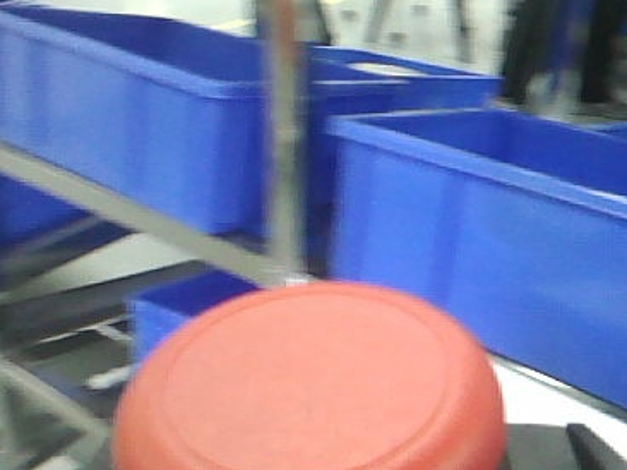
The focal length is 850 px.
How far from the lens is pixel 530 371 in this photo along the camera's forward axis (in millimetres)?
732

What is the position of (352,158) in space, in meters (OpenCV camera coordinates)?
(0.037, -0.073, 0.809)

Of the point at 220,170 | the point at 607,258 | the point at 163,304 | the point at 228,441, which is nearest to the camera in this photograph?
the point at 228,441

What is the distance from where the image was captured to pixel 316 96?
0.842 m

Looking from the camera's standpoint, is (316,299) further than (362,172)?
No

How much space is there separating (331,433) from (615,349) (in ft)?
2.175

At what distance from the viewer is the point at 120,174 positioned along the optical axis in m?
1.027

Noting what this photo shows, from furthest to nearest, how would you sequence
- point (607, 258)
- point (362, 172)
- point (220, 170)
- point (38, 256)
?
point (38, 256) > point (220, 170) > point (362, 172) > point (607, 258)

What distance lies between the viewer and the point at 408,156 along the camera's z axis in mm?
768

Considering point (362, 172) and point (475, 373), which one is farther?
point (362, 172)

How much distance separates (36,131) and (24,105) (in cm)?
3.5

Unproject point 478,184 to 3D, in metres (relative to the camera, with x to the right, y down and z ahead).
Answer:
(0.143, -0.044, 0.728)

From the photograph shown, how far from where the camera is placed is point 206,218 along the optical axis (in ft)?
3.099

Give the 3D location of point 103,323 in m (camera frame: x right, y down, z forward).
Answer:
(-0.395, 0.167, 1.615)

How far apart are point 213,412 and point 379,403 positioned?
16 millimetres

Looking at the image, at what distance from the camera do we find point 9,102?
44.69 inches

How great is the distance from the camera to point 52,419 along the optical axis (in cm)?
158.7

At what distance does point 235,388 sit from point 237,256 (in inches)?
33.99

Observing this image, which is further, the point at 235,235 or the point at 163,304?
the point at 163,304

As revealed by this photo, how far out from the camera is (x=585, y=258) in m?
0.684

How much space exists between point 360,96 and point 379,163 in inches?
10.43

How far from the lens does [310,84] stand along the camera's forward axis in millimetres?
826

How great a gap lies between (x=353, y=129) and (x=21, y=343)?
0.911m
